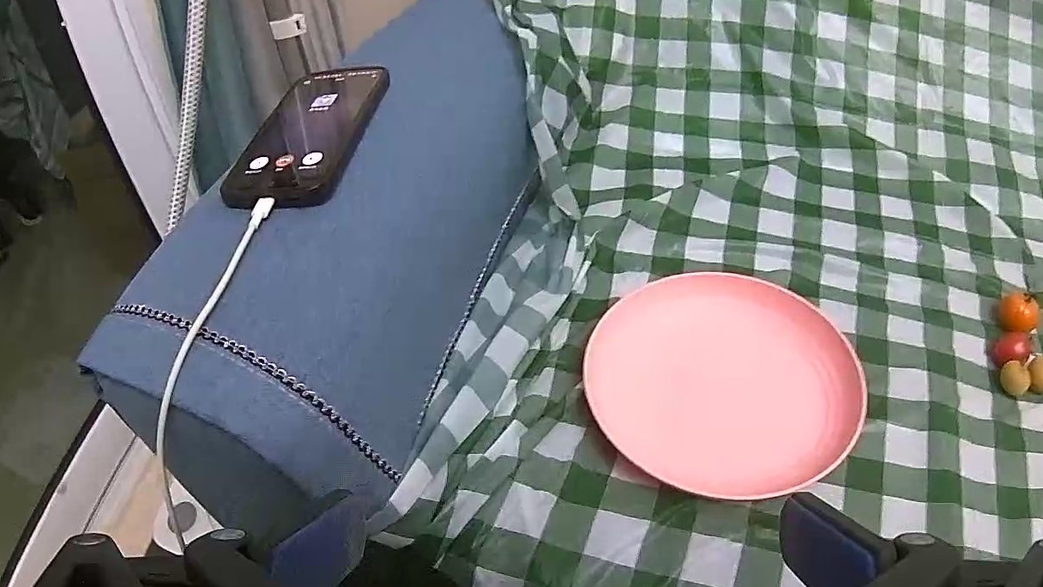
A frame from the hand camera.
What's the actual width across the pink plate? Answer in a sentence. It measures about 19.7 cm.
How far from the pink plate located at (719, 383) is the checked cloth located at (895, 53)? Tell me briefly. About 46.0 cm.
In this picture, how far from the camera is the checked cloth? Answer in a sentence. That's 59.6 cm.
